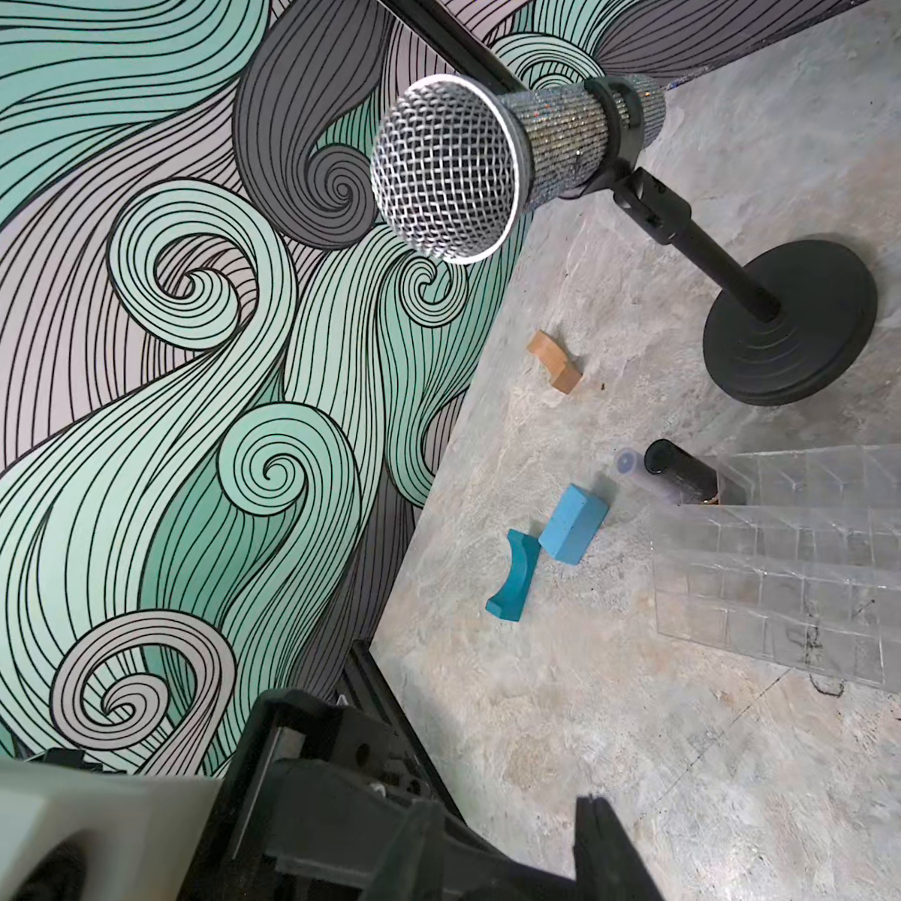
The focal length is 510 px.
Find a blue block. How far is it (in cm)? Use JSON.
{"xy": [581, 511], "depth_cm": 41.1}
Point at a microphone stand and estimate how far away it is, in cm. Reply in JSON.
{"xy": [797, 305], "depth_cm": 32.0}
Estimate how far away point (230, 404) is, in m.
0.544
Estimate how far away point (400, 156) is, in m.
0.177
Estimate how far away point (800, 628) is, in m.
0.287
